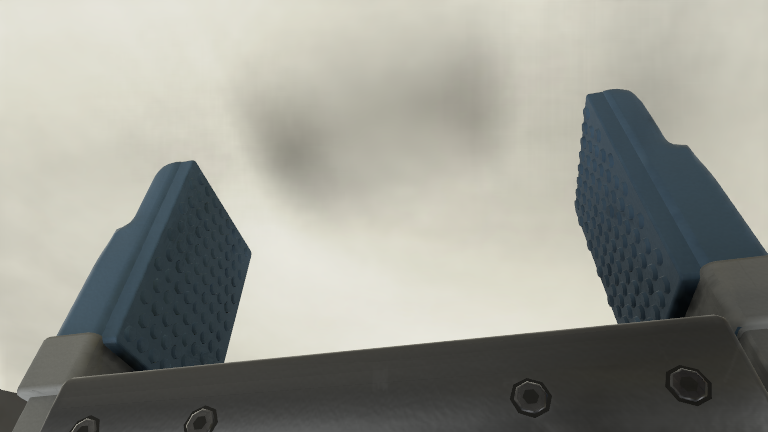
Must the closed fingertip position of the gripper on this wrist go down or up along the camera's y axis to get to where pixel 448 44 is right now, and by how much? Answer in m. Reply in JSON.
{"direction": "up", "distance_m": 0.038}

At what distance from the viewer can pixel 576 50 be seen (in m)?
0.133

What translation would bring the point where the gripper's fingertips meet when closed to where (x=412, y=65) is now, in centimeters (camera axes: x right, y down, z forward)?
(0.5, -3.3, 0.5)

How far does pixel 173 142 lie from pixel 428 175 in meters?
0.083

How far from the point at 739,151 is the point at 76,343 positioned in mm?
186

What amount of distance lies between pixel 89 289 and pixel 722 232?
0.376 feet

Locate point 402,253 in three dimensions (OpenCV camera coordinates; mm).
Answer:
(7, 15, 194)

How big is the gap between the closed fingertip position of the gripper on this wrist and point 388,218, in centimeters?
4.9

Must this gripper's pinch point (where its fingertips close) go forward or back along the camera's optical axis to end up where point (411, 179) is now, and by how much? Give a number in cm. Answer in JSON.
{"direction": "forward", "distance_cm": 3.5}

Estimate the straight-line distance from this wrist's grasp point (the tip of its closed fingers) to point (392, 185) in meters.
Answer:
0.037

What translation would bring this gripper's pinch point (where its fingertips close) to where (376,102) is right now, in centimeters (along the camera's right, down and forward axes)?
(-0.5, -2.5, 1.4)

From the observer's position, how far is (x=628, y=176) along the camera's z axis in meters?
0.091

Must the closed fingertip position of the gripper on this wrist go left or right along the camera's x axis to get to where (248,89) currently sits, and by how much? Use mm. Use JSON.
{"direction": "left", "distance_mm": 42}

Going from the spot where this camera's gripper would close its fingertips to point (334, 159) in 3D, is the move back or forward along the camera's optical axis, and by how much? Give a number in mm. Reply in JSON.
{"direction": "forward", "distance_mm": 29}

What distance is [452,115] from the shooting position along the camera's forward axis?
148 mm

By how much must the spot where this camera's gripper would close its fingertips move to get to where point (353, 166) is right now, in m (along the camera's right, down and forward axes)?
(-0.013, -0.008, 0.031)

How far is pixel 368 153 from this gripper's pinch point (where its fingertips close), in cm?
3.1

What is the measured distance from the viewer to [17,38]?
0.131 meters

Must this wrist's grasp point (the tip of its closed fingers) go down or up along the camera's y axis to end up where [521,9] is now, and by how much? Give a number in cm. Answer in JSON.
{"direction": "up", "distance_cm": 4.4}

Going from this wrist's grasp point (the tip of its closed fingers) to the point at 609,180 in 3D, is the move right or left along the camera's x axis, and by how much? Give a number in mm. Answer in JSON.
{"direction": "right", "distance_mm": 44}
